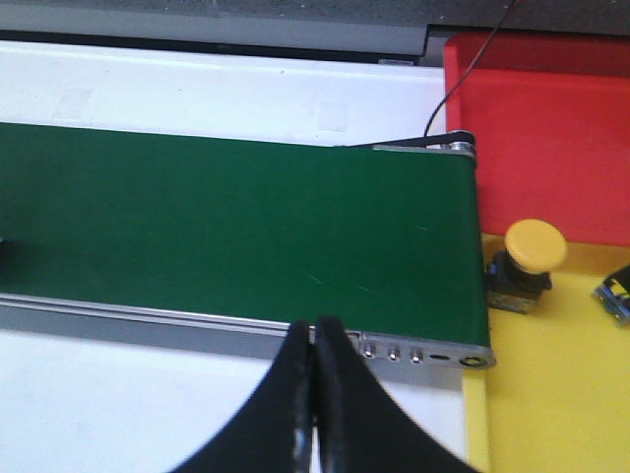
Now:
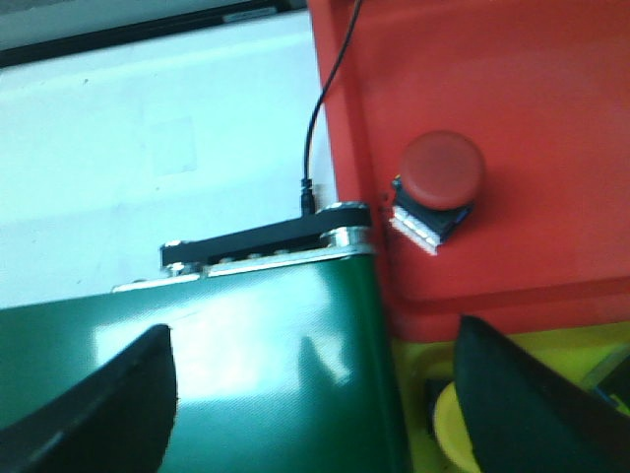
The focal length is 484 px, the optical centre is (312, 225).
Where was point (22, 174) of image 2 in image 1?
[227, 110]
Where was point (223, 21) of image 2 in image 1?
[379, 62]
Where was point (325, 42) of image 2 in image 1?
[451, 76]
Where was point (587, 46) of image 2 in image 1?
[613, 121]
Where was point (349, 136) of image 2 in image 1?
[460, 122]
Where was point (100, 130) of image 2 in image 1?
[285, 99]
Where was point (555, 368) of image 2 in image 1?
[576, 281]
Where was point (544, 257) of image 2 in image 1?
[575, 222]
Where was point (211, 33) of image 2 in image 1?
[369, 66]
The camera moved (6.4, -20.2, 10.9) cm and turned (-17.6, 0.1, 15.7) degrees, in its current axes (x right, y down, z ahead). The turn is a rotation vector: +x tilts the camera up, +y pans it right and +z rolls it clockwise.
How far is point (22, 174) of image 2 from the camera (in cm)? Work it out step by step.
Match in image 1: (227, 110)
Lens distortion: small
Without the rotation = (227, 110) rotated by (17.6, -0.1, -15.7) degrees = (162, -30)
Shift in y = -30 - 174 = -204 px
Pixels from centre = -30 - 225 = -255 px
Depth = (focal length * move down - pixels from centre * move ahead) / shift = (484 * (-20.2) - (-255) * 10.9) / (-204) = (-9776.8 - (-2779.5)) / (-204) = -6997.3 / (-204) = 34.3 cm
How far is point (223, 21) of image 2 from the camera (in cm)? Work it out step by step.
Match in image 1: (379, 62)
Lens distortion: small
Without the rotation = (379, 62) rotated by (17.6, -0.1, -15.7) degrees = (312, -143)
Shift in y = -143 - 21 = -164 px
Pixels from centre = -143 - 225 = -368 px
Depth = (focal length * move down - pixels from centre * move ahead) / shift = (484 * (-20.2) - (-368) * 10.9) / (-164) = (-9776.8 - (-4011.2)) / (-164) = -5765.6 / (-164) = 35.2 cm
